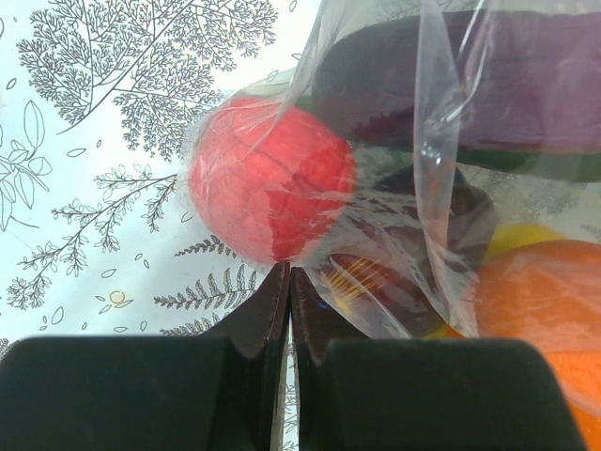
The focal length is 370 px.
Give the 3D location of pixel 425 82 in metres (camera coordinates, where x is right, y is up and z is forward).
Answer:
(0.040, 0.044, 0.110)

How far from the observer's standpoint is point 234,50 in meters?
0.172

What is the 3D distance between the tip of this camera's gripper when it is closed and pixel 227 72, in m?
0.100

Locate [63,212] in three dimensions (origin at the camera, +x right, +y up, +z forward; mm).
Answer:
(-113, 8, 179)

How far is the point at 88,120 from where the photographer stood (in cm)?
17.0

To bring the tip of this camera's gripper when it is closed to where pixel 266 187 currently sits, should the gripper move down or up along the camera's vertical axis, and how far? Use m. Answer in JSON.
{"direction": "up", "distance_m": 0.033}

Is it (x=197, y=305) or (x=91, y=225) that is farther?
(x=197, y=305)

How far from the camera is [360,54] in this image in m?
0.125

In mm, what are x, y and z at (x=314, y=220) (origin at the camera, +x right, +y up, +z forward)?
(8, 3, 135)

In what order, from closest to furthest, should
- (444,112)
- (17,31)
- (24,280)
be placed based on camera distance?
(444,112) < (17,31) < (24,280)

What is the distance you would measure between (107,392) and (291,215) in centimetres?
10.5

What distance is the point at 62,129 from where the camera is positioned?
0.553ft

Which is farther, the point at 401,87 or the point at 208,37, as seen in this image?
the point at 208,37

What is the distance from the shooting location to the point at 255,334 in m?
0.079

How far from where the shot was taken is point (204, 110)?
0.177 m

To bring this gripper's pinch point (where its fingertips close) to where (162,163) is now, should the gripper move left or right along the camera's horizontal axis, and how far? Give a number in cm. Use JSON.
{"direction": "left", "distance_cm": 6.3}

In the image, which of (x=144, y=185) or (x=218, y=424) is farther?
(x=144, y=185)

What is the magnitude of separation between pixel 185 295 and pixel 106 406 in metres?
0.179

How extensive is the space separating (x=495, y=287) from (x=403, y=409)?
0.339 ft

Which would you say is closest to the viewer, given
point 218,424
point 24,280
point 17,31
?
point 218,424

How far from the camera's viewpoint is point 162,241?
0.191 m

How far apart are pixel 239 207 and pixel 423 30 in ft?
0.271

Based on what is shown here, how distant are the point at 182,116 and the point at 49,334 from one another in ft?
0.445

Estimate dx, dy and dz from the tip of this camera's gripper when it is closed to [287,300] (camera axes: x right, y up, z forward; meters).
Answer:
(0.000, -0.003, -0.041)

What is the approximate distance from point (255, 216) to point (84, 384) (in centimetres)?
10.5

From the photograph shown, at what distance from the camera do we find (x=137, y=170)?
0.179 metres

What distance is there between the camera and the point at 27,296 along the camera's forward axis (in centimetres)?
18.7
